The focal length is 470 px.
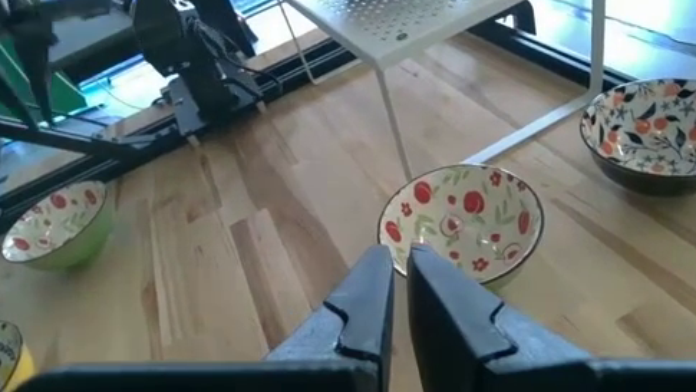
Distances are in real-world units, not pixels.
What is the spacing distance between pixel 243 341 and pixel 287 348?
35.5 centimetres

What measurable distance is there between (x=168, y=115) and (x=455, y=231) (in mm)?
524

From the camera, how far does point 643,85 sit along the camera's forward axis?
38.9 cm

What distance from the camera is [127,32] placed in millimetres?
986

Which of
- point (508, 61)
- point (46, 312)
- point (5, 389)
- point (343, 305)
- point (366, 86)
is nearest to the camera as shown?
point (343, 305)

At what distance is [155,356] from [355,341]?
40.2 cm

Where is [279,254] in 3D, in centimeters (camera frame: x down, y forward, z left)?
(5.7, 45.4, 6.6)

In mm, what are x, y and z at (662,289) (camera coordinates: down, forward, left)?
(65, 317, -218)

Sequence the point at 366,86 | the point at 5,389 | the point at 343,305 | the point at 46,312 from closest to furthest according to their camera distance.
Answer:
the point at 343,305 → the point at 5,389 → the point at 46,312 → the point at 366,86

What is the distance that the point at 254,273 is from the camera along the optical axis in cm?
44.6

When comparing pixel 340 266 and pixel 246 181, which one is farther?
pixel 246 181

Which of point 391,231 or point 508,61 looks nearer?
point 391,231

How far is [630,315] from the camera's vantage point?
12.23 inches

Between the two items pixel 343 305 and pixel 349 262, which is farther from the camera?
pixel 349 262

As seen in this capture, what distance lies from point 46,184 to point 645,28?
2.351m

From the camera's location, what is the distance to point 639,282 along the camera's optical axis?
326mm

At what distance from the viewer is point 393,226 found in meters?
0.375

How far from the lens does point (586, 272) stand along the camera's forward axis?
0.344 meters

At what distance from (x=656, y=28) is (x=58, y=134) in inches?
91.99

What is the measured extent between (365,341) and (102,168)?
0.687 metres

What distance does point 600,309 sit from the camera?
320mm

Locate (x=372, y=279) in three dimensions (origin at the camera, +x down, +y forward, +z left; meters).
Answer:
(0.015, 0.085, -0.004)

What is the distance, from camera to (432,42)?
36.2 cm
